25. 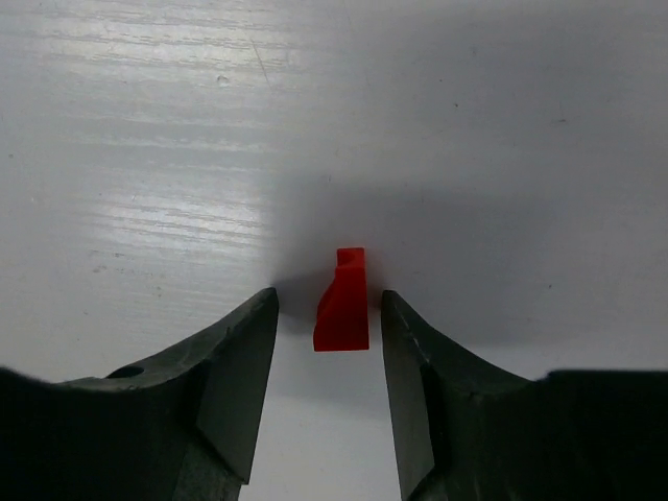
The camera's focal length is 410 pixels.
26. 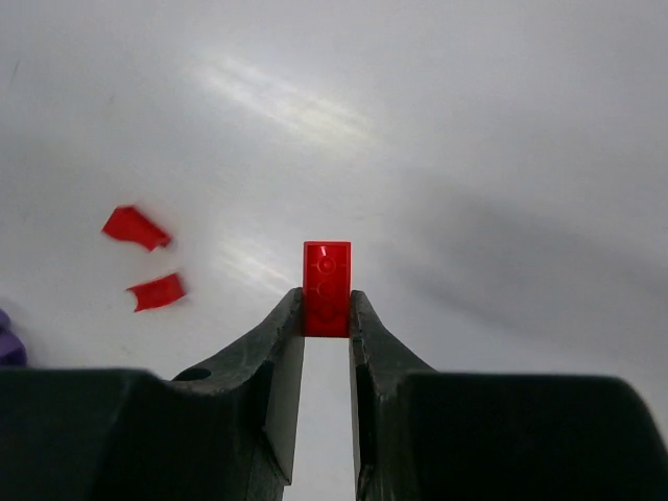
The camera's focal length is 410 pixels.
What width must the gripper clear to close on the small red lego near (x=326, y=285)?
About 1.7 cm.

